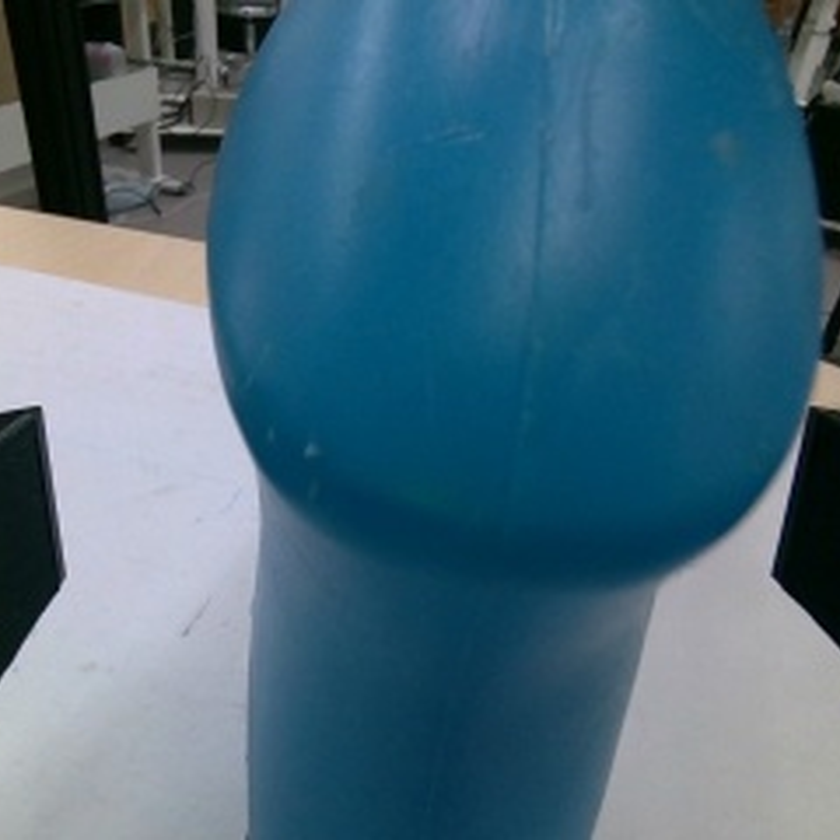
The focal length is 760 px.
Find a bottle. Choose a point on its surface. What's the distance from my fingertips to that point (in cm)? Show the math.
Where the fingertips would meet: pixel (415, 470), depth: about 11.4 cm
Bottle: pixel (484, 351), depth: about 4.8 cm
Forward = object depth - fingertip depth = 4.8 - 11.4 = -6.6 cm
Right of the fingertips: about -0.1 cm
Down from the fingertips: about -1.2 cm
Total distance = sqrt(forward^2 + right^2 + down^2) = sqrt((-6.6)^2 + (-0.1)^2 + (-1.2)^2) = 6.7 cm
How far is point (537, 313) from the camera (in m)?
0.048
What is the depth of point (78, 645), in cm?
21.0
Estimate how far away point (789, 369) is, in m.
0.052
